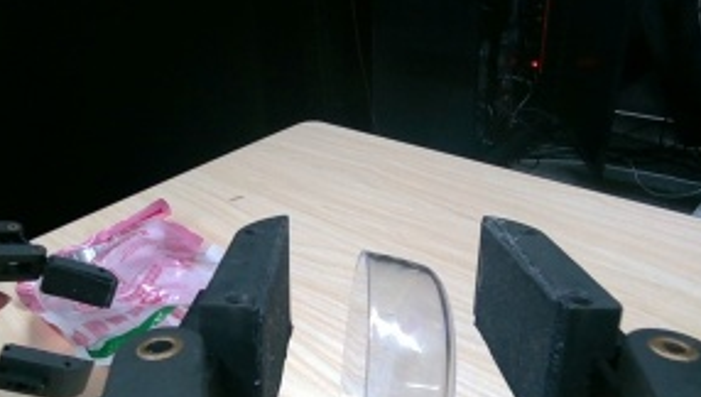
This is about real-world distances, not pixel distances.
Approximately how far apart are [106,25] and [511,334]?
1.310 metres

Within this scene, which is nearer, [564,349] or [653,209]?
[564,349]

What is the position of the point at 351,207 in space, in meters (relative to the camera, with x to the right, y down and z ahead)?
(0.001, 0.009, 0.537)

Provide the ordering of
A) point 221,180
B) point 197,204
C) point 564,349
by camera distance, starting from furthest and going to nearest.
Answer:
point 221,180 > point 197,204 > point 564,349

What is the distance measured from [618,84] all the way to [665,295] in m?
1.300

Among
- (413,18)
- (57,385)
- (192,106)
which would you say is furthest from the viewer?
(413,18)

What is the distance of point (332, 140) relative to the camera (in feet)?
2.272

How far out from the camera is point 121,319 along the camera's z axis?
15.18 inches

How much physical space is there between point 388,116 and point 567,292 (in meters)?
1.680

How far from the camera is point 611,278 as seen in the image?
1.347 ft

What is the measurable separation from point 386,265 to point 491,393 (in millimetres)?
221

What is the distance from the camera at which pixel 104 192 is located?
1269mm

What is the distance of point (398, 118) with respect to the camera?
5.679ft

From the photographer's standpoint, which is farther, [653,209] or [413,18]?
[413,18]

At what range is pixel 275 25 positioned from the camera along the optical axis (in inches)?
62.78

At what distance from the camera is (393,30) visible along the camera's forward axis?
1600 millimetres

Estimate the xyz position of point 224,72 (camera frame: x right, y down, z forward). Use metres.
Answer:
(-0.356, -0.354, 1.508)

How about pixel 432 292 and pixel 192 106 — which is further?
pixel 192 106

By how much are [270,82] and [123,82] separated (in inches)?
20.59

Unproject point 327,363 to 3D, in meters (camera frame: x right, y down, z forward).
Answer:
(-0.016, 0.111, 0.351)

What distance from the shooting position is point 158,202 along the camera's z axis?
1.724ft

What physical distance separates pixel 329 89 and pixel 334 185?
3.628ft

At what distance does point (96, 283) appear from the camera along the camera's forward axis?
30.3 centimetres
